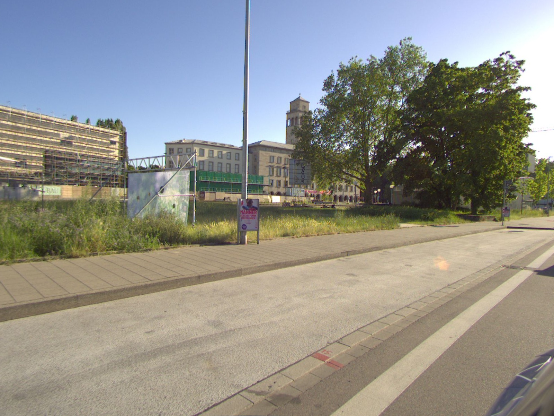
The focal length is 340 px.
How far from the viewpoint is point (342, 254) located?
9402mm

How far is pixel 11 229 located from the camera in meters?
6.58

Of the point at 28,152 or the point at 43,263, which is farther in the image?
the point at 28,152

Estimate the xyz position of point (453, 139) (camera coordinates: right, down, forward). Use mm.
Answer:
(15996, -6031, 32637)

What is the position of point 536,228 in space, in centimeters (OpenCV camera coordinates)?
(1770, 134, 2502)

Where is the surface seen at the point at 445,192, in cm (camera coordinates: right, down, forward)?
(1849, -166, 3939)

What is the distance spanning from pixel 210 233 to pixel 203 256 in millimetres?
2618

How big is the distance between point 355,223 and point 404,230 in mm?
2271

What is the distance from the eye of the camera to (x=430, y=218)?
24.8m

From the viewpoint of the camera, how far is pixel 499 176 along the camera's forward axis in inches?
1315

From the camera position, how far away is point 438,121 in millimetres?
35015

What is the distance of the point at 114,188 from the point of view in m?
10.3

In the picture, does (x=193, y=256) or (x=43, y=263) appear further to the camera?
(x=193, y=256)

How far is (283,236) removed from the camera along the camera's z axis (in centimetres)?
1140

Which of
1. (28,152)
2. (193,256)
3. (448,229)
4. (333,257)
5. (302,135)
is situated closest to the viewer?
(193,256)

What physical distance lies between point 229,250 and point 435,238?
398 inches

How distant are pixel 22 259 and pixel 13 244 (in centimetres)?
48

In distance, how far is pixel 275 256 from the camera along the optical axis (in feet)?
25.5

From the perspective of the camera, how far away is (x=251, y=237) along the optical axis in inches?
410

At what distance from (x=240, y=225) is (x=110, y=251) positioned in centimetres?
356

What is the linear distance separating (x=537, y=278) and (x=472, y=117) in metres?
24.0

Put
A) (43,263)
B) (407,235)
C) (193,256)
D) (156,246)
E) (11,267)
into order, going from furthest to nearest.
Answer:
(407,235), (156,246), (193,256), (43,263), (11,267)

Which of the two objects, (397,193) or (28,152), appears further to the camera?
(28,152)
